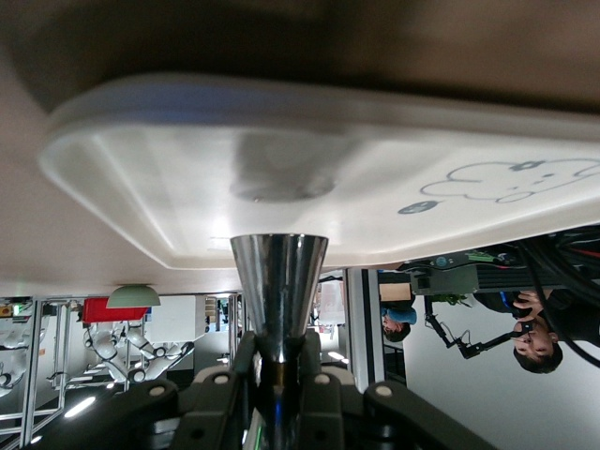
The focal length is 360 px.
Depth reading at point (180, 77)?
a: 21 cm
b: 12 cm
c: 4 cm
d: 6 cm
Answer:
d
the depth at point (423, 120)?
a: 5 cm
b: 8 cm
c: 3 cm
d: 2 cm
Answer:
b
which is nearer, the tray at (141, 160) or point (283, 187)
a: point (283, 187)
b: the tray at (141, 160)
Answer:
b
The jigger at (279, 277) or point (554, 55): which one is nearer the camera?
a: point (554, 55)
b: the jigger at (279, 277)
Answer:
a
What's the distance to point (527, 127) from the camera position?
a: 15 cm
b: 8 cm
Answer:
b
